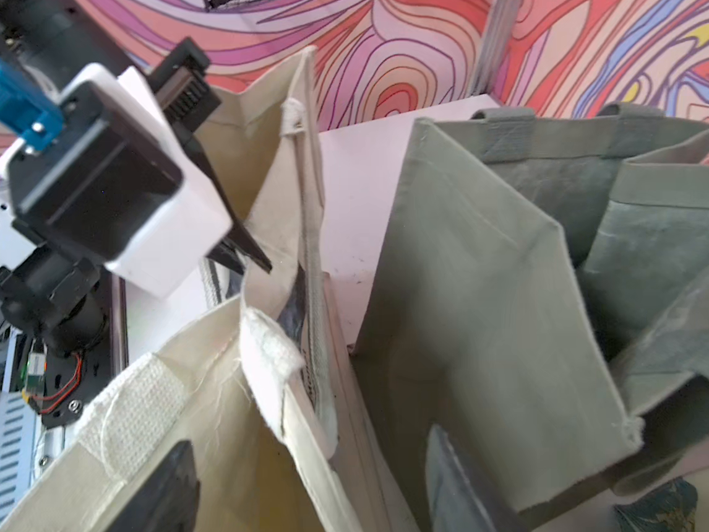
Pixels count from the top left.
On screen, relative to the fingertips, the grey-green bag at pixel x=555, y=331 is higher.
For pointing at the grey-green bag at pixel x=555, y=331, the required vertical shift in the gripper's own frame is down.
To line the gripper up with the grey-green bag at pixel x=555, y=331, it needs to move 0.119m right.
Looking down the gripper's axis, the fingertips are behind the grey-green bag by 0.106m.
